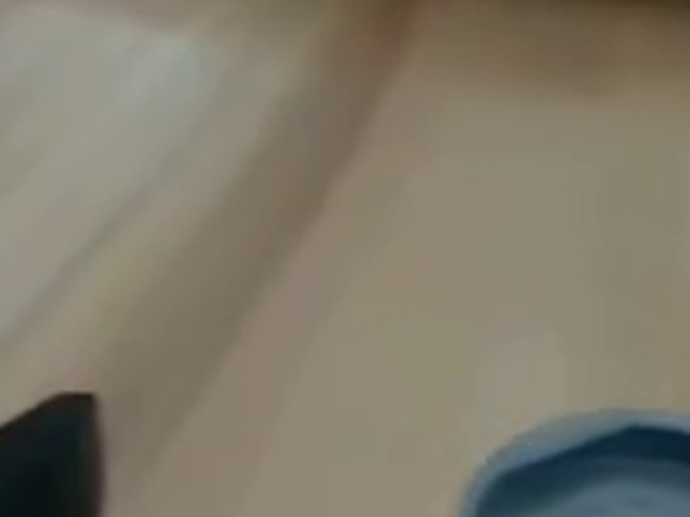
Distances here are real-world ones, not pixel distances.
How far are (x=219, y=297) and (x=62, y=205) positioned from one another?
0.06 m

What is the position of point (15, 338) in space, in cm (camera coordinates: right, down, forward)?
(-8.1, 2.0, 27.3)

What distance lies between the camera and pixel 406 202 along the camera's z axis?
0.32m

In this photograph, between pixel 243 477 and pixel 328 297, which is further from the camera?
pixel 328 297

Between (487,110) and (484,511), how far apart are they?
22.0 centimetres

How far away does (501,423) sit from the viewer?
10.01 inches

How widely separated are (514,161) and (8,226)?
0.491 feet

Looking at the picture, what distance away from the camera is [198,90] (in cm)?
36.5

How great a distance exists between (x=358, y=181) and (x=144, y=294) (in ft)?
0.25

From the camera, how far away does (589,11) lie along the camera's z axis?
16.42 inches

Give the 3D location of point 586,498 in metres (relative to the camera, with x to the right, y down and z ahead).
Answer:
(0.036, 0.036, 0.165)

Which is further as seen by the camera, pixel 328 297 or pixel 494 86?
pixel 494 86

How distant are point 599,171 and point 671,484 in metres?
0.18

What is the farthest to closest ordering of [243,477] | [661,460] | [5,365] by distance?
[5,365] > [243,477] > [661,460]

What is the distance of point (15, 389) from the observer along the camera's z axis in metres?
0.26

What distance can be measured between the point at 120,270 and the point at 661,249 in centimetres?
14.8

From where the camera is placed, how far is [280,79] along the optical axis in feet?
1.22

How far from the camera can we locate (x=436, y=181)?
1.076 ft

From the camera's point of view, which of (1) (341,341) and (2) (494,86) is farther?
(2) (494,86)

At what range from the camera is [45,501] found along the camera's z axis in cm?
8.9

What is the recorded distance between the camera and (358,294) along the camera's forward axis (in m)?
0.29

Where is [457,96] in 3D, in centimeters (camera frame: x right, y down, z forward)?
(3.7, -5.4, 36.7)

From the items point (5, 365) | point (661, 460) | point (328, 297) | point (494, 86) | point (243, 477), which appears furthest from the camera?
point (494, 86)
